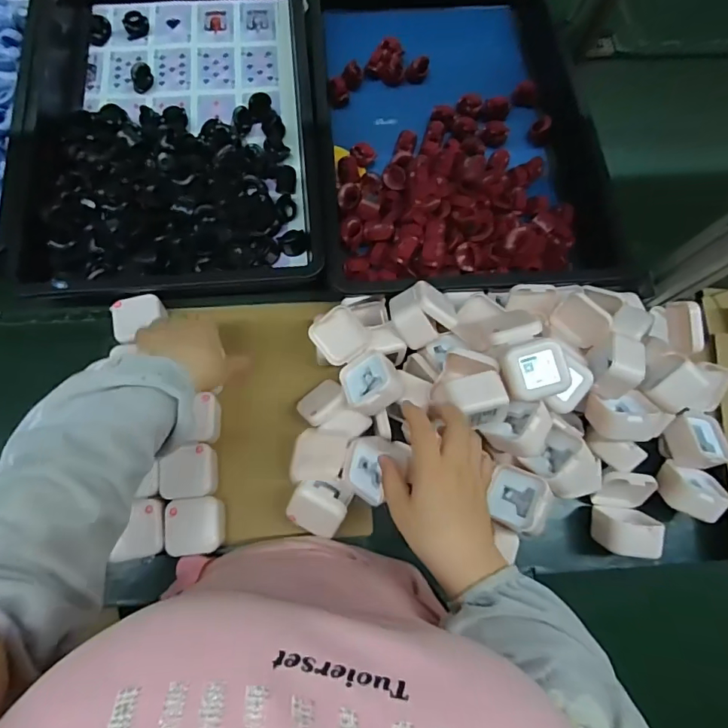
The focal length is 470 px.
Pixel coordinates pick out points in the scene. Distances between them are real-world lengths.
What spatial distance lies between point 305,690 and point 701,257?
0.566 metres

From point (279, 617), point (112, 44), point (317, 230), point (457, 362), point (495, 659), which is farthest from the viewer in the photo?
point (112, 44)

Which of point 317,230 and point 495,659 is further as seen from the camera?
point 317,230

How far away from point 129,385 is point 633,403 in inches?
19.48

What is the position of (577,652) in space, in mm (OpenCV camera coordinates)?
(143, 194, 342)

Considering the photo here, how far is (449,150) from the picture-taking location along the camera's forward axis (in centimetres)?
64.7

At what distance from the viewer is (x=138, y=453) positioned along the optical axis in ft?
1.109

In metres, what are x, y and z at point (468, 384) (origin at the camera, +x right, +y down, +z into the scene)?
(0.099, 0.018, 0.460)

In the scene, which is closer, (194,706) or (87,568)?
(194,706)

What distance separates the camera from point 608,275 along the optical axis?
1.818 ft

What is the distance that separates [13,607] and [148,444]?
12.1cm

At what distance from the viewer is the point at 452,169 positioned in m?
0.621

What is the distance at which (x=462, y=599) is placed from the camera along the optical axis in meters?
0.348

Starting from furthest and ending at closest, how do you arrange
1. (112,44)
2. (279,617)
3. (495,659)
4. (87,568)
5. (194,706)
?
(112,44) → (87,568) → (495,659) → (279,617) → (194,706)

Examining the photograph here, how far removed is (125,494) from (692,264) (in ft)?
1.992

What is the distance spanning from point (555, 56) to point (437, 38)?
192 mm

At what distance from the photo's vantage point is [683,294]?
58.9cm

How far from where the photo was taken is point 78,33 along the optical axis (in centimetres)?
69.2

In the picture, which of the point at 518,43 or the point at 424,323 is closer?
the point at 424,323

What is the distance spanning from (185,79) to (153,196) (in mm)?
222

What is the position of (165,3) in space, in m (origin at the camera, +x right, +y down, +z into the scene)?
(-0.316, -0.575, 0.703)

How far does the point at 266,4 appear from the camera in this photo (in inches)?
28.19

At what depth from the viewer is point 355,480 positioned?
1.643ft
